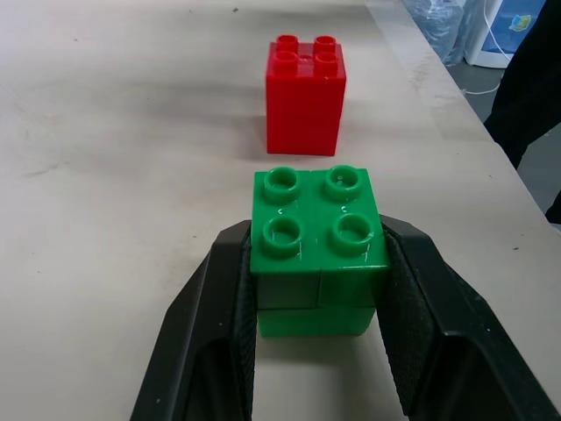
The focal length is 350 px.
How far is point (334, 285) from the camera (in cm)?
8.2
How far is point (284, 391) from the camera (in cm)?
8.8
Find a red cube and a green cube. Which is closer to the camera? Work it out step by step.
Red cube: at (307, 76), depth ~ 12.9 cm
Green cube: at (285, 258), depth ~ 8.0 cm
Comparison: 8.0 < 12.9
Closer to the camera: green cube
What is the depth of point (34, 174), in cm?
15.0
